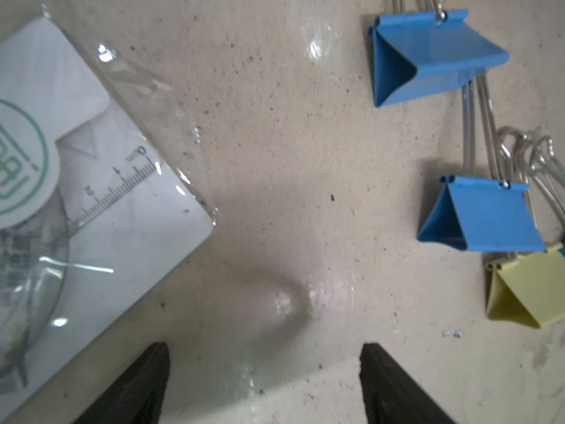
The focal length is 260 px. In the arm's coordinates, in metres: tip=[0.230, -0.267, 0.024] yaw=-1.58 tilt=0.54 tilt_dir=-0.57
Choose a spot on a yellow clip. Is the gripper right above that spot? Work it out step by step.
Yellow clip: at (539, 289)
Spot straight below the gripper: (266, 347)
Offset right in the image: about 0.145 m
Offset up in the image: about 0.011 m
Image right, in the arm's axes = (cos(yaw), sin(yaw)) = (cos(-1.58), sin(-1.58)) = (-0.009, -1.000)
Image up, in the arm's axes = (-sin(yaw), cos(yaw)) = (1.000, -0.009)
Move = offset right * image right + offset up * image up = 0.145 * (-0.009, -1.000) + 0.011 * (1.000, -0.009) = (0.010, -0.145) m
Goal = tip + move = (0.230, -0.267) + (0.010, -0.145) = (0.240, -0.412) m
Length of the move = sqrt(0.010^2 + (-0.145)^2) = 0.145 m
Lined up (within 0.02 m)? 0.145 >= 0.02, so no
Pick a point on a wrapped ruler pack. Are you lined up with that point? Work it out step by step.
Wrapped ruler pack: at (12, 185)
Spot straight below the gripper: (266, 347)
Offset right in the image: about -0.078 m
Offset up in the image: about 0.058 m
Image right, in the arm's axes = (cos(yaw), sin(yaw)) = (cos(-1.58), sin(-1.58)) = (-0.009, -1.000)
Image up, in the arm's axes = (-sin(yaw), cos(yaw)) = (1.000, -0.009)
Move = offset right * image right + offset up * image up = -0.078 * (-0.009, -1.000) + 0.058 * (1.000, -0.009) = (0.059, 0.077) m
Goal = tip + move = (0.230, -0.267) + (0.059, 0.077) = (0.289, -0.190) m
Length of the move = sqrt(0.059^2 + 0.077^2) = 0.097 m
Lined up (within 0.02 m)? 0.097 >= 0.02, so no
